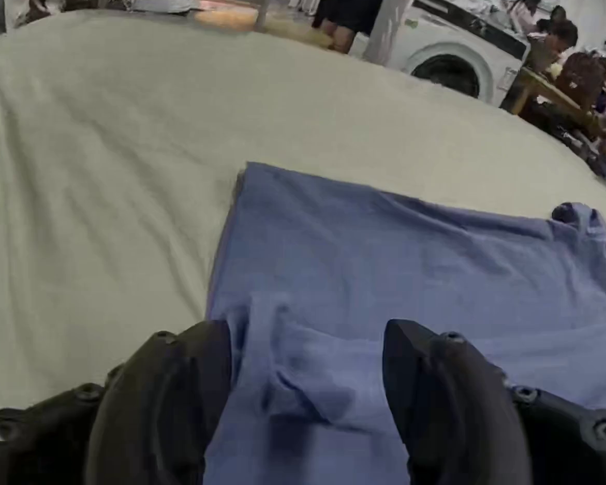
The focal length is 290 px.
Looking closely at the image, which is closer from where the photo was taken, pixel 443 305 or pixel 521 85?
pixel 443 305

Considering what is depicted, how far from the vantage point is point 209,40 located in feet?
1.668

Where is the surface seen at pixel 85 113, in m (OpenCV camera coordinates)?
(-0.244, -0.132, 0.247)

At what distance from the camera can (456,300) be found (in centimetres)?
22.0

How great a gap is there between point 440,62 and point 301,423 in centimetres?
127.9

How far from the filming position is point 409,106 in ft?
1.686

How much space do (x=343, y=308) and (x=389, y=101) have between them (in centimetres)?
46.2

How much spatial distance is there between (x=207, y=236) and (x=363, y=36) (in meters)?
1.687

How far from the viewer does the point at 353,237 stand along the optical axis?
23.0 cm

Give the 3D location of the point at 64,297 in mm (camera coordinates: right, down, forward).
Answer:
(-146, 41, 144)

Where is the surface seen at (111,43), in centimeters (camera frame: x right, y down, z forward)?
(-37.4, -36.2, 39.3)

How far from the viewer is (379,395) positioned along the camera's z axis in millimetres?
162

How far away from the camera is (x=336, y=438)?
0.458 feet

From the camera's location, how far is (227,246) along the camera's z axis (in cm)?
19.8

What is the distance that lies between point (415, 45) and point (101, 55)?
3.487 ft

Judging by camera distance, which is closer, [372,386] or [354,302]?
[372,386]

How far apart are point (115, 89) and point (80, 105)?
5.9 cm

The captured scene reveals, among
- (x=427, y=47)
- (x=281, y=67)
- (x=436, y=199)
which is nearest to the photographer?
(x=436, y=199)

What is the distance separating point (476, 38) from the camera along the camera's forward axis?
82.9cm

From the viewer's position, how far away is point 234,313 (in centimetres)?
17.3

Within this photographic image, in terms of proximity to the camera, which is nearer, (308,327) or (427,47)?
(308,327)

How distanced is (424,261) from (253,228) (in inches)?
5.55

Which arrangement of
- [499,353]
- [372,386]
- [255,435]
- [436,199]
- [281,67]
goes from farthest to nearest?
[281,67], [436,199], [499,353], [372,386], [255,435]
